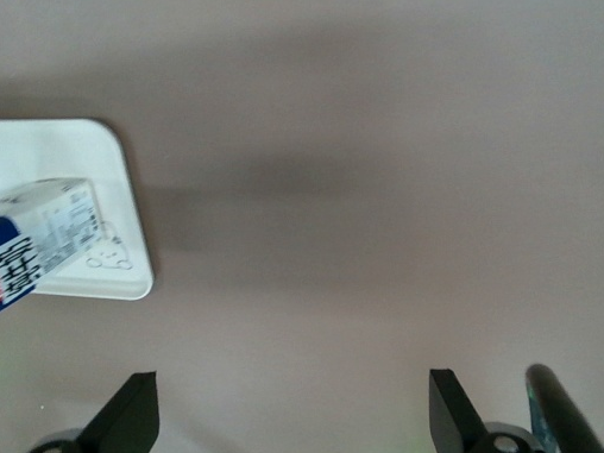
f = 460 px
what depth is the carton seen at (13,263) at
(Unit: cm) Answer: 41.5 centimeters.
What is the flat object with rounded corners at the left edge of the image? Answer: A white tray
Need the farther of point (542,251) and point (400,14) from the camera. Answer: Point (542,251).
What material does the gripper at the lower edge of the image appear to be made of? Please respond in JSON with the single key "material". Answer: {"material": "plastic or metal"}
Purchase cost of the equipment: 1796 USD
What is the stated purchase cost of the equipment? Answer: The stated purchase cost of the equipment is 1796 USD.
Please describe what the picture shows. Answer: The picture shows a plain, light-coloured surface with a white tray holding a printed box at the left, and dark gripper parts along the bottom edge.
Distance of point (109,75) from the lens? (Unit: cm) Answer: 44.2 centimeters.
what is distance between the carton seen at (13,263) and point (542,251)
(Unit: cm) Answer: 48.2 centimeters.
